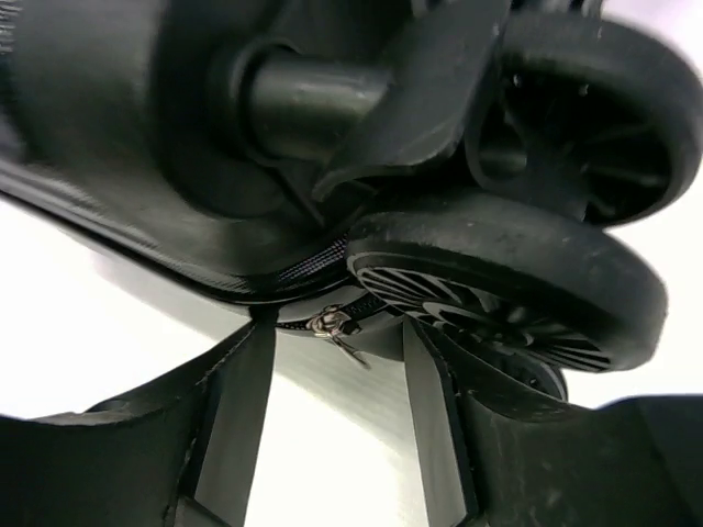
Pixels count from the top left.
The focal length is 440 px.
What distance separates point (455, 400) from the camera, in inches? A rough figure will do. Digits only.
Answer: 3
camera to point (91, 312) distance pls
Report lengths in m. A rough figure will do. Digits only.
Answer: 0.34
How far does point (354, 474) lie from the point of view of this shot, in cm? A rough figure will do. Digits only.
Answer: 23
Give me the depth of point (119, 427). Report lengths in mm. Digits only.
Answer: 52
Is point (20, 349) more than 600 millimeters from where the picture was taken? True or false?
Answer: False.
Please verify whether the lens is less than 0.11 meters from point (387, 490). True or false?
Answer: False.
